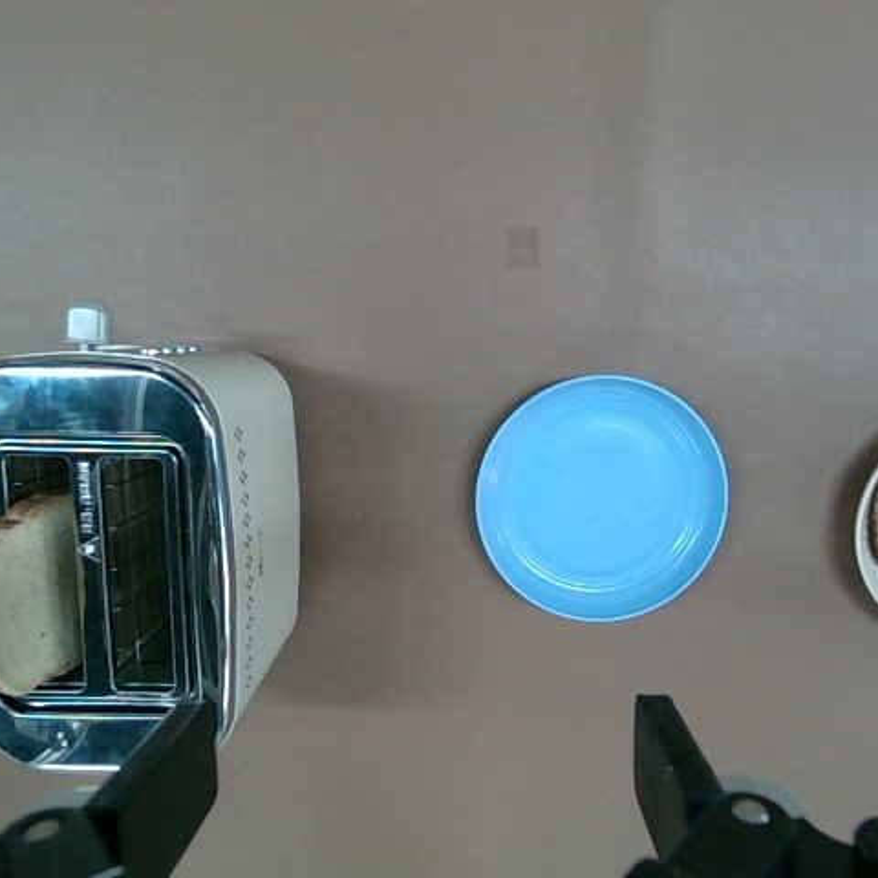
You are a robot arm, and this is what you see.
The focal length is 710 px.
If the toaster seen at [169, 447] were shoved sideways into the slice seen at [15, 595], which side of the toaster seen at [169, 447] would take the hit, left or right, as the camera sees it? Return JSON. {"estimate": "left"}
When swapping the toaster seen at [169, 447] and the slice seen at [15, 595], which object travels toward the left of the frame: the slice seen at [15, 595] or the toaster seen at [169, 447]? Return JSON. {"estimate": "the toaster"}
In a list sorted by increasing x-coordinate, would an object exactly at the image centre come before or after the blue plate seen at [604, 480]? Return JSON. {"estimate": "before"}
Would the slice seen at [15, 595] take up less room on the table than the blue plate seen at [604, 480]? Return JSON. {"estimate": "yes"}
Scanned at equal distance, which of the blue plate seen at [604, 480] or the slice seen at [15, 595] would fill fewer pixels of a time-of-flight sensor's image? Return JSON. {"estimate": "the slice"}
Where should a highlight box go to cover the blue plate seen at [604, 480], left or right? Return JSON. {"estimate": "right"}
